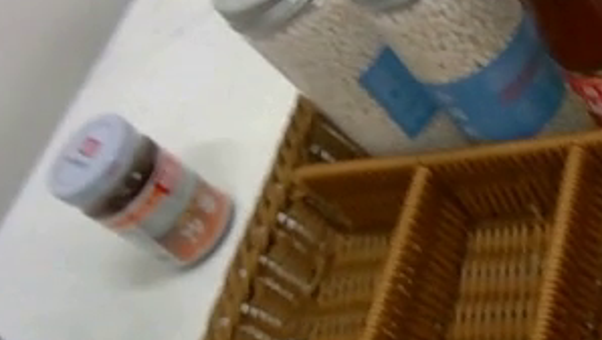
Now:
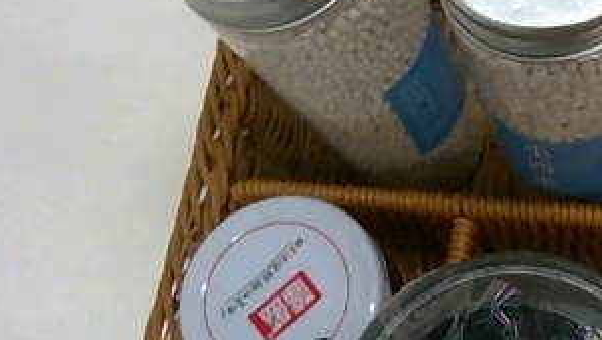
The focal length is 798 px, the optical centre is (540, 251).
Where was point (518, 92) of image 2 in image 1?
[400, 41]
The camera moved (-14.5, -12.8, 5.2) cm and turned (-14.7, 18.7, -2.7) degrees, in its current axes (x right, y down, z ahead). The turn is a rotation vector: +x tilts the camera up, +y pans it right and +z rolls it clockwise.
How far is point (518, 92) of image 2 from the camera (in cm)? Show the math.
Same point in image 1: (400, 41)
Lens distortion: small
Without the rotation = (400, 41) rotated by (14.7, -18.7, 2.7) degrees = (84, -263)
Parallax in x = 84 - 518 = -434 px
Pixels from centre = 84 - 540 = -456 px
Depth = (focal length · move right - pixels from centre · move ahead) / parallax = (798 · (-14.5) - (-456) · 5.2) / (-434) = (-11571 - (-2371.2)) / (-434) = -9199.8 / (-434) = 21.2 cm
